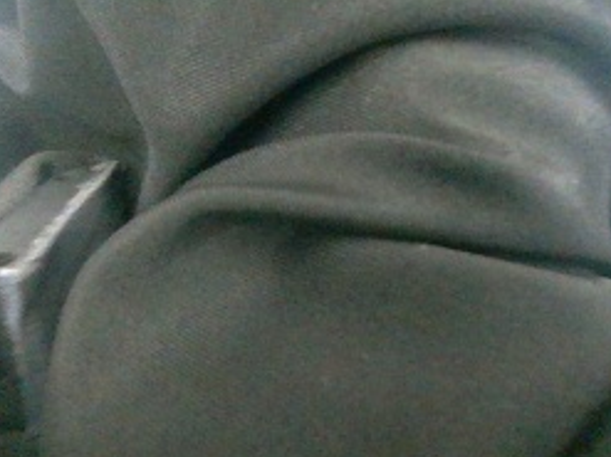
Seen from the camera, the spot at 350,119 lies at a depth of 7.2 centimetres.
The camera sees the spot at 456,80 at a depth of 7.1 centimetres.
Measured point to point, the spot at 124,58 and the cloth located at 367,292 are 4.9 centimetres apart.
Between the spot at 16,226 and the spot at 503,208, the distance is 6.6 centimetres.
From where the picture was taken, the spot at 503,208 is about 6.4 centimetres away.
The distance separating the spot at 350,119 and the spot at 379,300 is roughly 2.5 centimetres.
